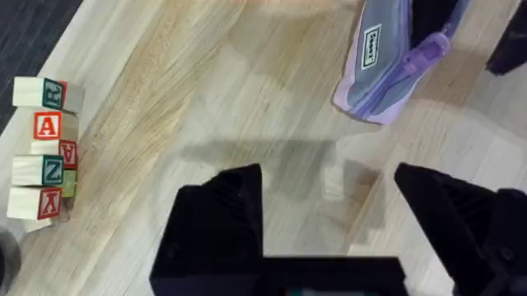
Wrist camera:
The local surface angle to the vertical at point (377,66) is 24 deg.
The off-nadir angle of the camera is 6 deg.
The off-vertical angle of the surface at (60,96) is 4 deg.
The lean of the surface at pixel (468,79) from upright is 90 deg.
